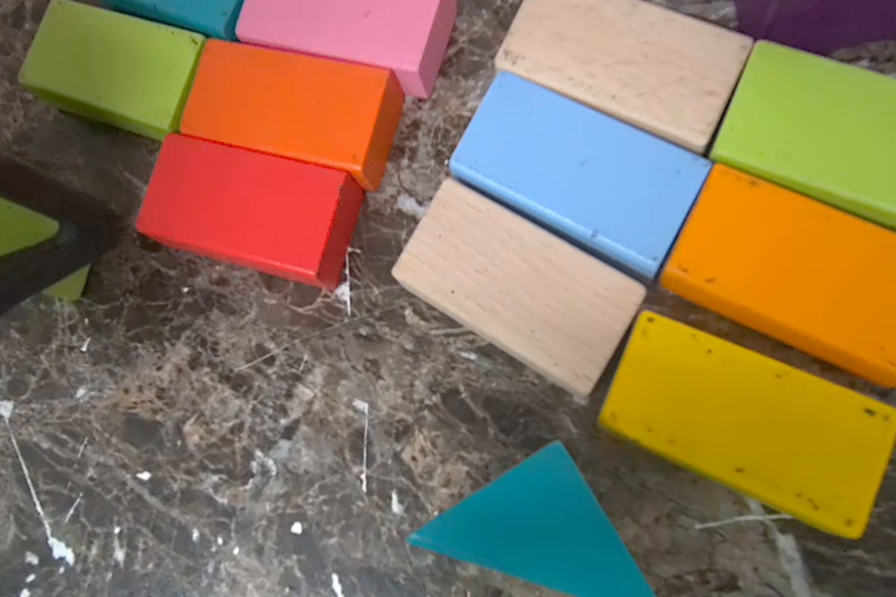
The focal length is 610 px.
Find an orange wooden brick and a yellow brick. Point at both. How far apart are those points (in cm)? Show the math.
Orange wooden brick: pixel (791, 266), depth: about 14.1 cm
Yellow brick: pixel (773, 431), depth: about 13.7 cm
Difference in the image plane: about 3.6 cm
Depth difference = 14.1 - 13.7 = 0.4 cm
Total distance = sqrt(difference in the image plane^2 + depth difference^2) = sqrt(3.6^2 + 0.4^2) = 3.6 cm
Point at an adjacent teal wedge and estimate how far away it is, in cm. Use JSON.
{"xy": [533, 529], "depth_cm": 12.9}
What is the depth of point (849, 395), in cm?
13.5
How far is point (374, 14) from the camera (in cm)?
17.2
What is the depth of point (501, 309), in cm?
15.3
